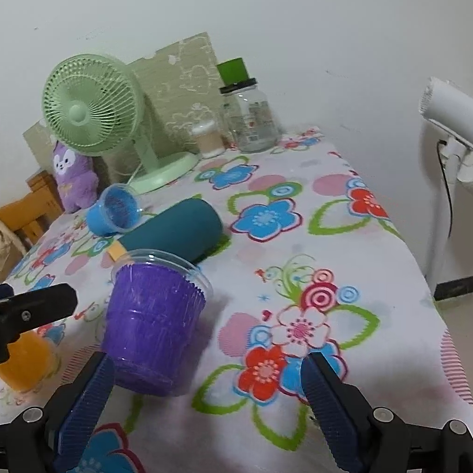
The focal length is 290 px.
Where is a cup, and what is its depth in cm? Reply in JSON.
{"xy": [161, 294], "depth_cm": 16.9}
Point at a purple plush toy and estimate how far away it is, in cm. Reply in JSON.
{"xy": [75, 176], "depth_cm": 64.4}
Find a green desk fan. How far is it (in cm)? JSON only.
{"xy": [93, 97], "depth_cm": 39.9}
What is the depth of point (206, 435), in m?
0.153
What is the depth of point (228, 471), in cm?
13.1
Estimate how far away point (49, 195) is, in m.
0.741
